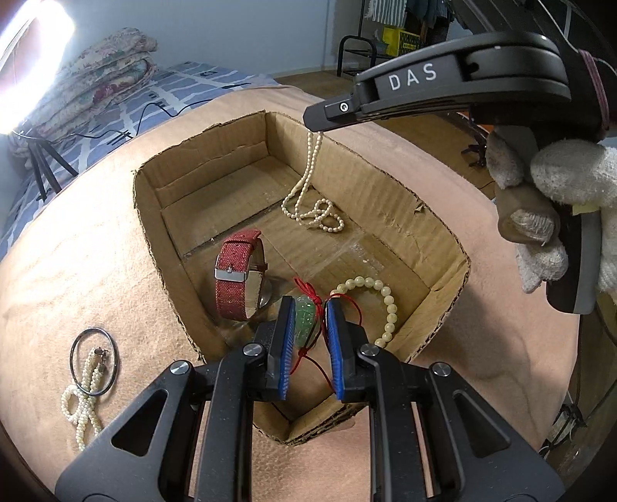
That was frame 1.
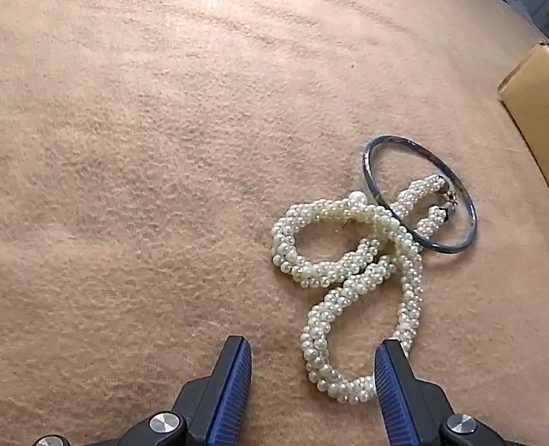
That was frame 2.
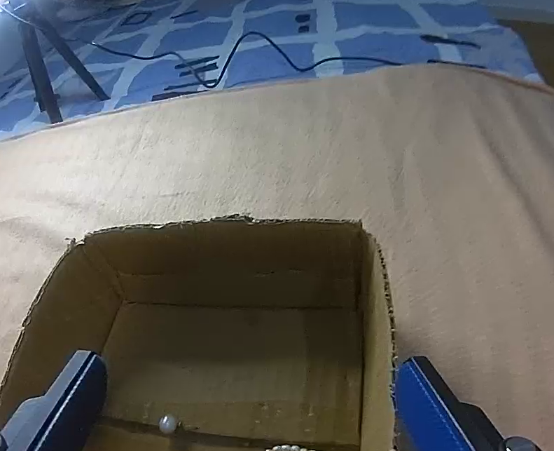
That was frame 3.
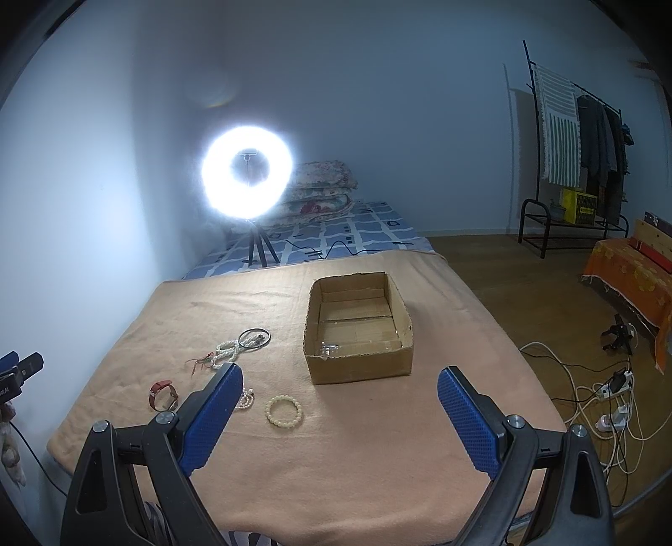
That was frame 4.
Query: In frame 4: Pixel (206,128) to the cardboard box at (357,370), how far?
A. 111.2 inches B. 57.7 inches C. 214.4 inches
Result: B.
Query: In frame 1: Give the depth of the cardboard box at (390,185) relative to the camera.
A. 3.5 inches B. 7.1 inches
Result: B.
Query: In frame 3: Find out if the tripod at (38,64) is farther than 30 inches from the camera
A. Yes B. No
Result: B.
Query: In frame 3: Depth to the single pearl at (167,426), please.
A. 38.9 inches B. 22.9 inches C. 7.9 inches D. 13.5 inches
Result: C.
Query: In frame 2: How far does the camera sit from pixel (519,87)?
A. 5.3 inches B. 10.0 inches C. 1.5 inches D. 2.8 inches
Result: B.
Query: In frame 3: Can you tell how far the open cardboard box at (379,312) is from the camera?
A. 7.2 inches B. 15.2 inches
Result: A.
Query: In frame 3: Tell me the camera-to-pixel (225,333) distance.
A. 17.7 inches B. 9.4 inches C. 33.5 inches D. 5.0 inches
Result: B.
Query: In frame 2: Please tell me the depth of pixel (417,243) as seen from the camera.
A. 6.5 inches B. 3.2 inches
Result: A.
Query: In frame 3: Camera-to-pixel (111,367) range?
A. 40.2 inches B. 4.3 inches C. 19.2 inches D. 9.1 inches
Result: D.
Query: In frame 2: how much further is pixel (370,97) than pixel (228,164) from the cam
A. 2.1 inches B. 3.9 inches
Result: A.
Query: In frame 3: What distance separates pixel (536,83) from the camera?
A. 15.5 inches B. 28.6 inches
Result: A.
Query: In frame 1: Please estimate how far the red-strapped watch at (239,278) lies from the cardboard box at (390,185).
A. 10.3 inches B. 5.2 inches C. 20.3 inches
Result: B.
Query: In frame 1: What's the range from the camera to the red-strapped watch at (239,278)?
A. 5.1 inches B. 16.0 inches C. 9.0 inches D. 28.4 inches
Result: A.
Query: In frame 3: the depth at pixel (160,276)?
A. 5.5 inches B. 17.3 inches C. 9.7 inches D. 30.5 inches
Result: C.
